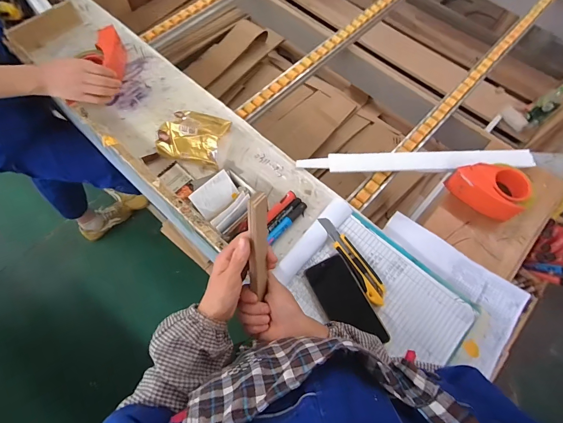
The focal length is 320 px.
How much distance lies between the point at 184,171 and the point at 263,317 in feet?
1.21

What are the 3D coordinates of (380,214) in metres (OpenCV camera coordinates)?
(0.384, 0.013, 1.244)

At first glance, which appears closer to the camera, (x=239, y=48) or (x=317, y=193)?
(x=317, y=193)

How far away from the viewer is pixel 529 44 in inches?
77.75

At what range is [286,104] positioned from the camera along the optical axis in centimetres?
154.8

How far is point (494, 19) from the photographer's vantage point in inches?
78.75

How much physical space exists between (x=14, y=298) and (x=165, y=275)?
2.210ft

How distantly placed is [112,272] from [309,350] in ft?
4.55

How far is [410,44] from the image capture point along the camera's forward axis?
1.64 m

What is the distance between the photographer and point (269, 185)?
2.159 feet

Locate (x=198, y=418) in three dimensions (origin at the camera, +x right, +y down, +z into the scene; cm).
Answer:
(-6.9, 17.1, 26.7)

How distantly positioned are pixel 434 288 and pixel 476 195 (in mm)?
241

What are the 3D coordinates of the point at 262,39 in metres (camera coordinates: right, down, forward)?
(-0.089, -0.800, 1.504)

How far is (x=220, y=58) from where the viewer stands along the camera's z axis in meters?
1.56

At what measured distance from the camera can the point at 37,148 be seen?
2.590 feet

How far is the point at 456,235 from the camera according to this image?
675mm

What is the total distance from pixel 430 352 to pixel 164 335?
415mm

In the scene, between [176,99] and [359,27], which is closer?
[176,99]

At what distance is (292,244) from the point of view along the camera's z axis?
61.1 cm

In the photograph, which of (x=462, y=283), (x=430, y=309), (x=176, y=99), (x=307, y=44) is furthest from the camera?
(x=307, y=44)

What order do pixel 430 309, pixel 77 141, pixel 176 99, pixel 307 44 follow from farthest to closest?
pixel 307 44
pixel 77 141
pixel 176 99
pixel 430 309

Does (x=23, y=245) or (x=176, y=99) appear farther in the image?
(x=23, y=245)

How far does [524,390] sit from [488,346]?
3.608 feet
